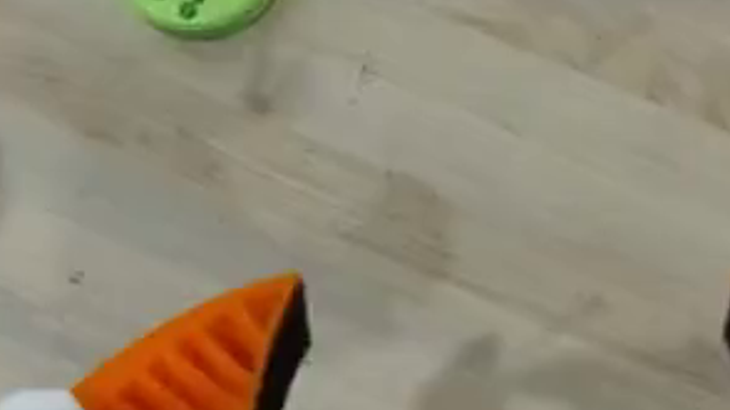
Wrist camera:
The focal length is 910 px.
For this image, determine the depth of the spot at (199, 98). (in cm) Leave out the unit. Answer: 53.6
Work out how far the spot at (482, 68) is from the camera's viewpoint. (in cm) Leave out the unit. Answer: 52.0
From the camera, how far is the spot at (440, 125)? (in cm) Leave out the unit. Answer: 51.7
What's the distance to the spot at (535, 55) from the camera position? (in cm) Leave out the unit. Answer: 51.7
